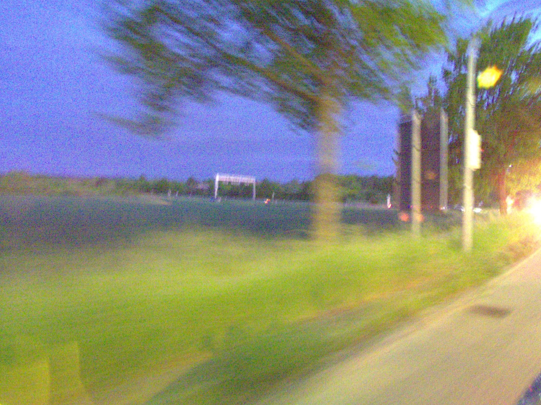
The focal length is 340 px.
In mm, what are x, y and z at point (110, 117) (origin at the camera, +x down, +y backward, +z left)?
(-1595, -6693, 3092)

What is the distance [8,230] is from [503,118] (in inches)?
1367

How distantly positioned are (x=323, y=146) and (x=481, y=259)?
13.5 feet

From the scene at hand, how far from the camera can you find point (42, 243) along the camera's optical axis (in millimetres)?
19952

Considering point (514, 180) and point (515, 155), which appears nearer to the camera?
point (515, 155)

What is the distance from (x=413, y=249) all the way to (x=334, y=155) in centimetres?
215

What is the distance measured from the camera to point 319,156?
5.84 m

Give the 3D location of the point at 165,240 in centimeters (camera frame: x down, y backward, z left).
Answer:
(229, -2130, 647)

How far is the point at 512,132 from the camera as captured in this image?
18573 millimetres

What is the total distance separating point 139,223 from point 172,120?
2905 centimetres

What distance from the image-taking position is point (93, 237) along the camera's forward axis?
75.6 feet

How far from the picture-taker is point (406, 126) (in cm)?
1032

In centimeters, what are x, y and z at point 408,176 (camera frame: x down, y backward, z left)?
(-78, -1025, -427)

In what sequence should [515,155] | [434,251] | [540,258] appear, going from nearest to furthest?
1. [434,251]
2. [540,258]
3. [515,155]

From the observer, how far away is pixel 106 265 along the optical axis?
13.9 meters

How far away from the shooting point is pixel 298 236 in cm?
2462

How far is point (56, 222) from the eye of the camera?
34.6 metres

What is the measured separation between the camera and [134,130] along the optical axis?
275 inches

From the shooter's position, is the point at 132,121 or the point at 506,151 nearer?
the point at 132,121

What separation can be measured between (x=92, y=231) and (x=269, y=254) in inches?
672

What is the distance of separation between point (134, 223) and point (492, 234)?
31.5m

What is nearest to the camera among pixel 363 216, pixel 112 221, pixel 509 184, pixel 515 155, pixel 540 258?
pixel 540 258

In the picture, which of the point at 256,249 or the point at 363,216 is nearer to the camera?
the point at 256,249
